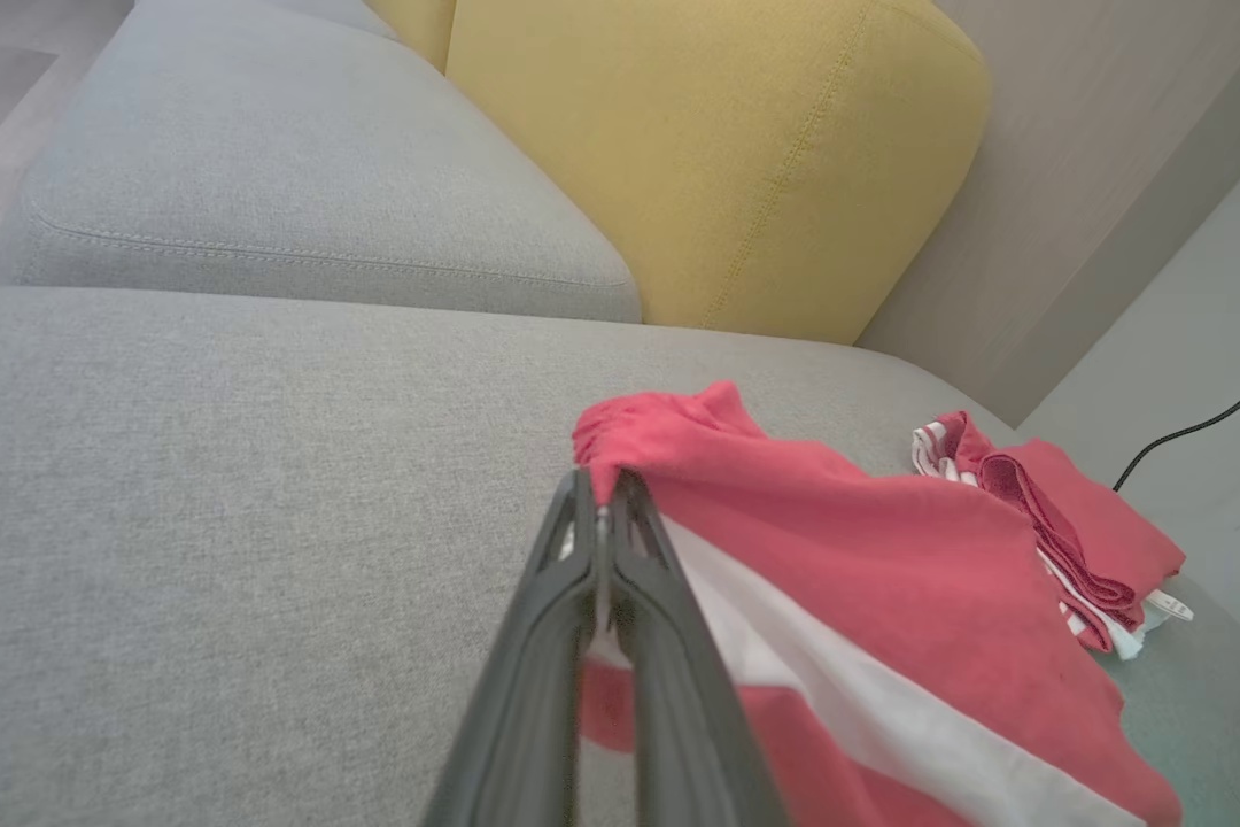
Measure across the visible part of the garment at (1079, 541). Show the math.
Actual size ≈ 17.5 cm
Opposite edges: (955, 412), (1158, 624)
Size in the image = √((1158 − 955)² + (624 − 412)²) = 294 px
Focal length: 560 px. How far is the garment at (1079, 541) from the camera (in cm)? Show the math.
Depth = focal length × actual size ÷ size in the image = 560 × 17.5 ÷ 294 = 33.3 cm
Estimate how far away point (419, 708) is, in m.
0.16
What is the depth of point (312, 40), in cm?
90.1
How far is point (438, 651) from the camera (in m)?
0.18
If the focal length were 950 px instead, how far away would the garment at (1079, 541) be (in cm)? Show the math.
Depth = focal length × actual size ÷ size in the image = 950 × 17.5 ÷ 294 = 56.5 cm
